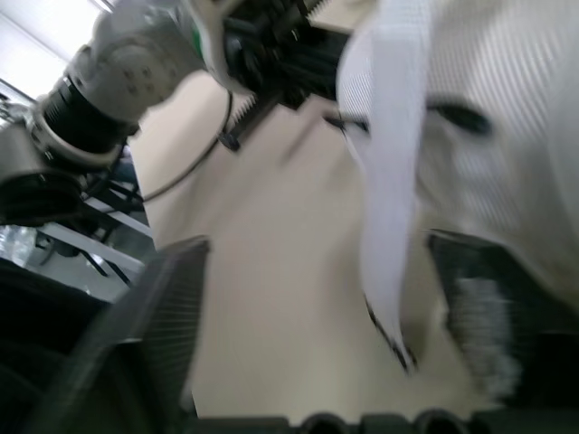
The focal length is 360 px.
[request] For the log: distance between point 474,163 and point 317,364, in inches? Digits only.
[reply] 3.7
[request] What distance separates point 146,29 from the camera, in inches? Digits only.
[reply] 8.2
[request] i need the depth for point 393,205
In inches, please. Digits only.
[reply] 3.8
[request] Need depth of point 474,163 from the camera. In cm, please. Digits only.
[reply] 8.6
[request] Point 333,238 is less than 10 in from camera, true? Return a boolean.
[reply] true
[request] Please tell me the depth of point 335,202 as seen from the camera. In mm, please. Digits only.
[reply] 179
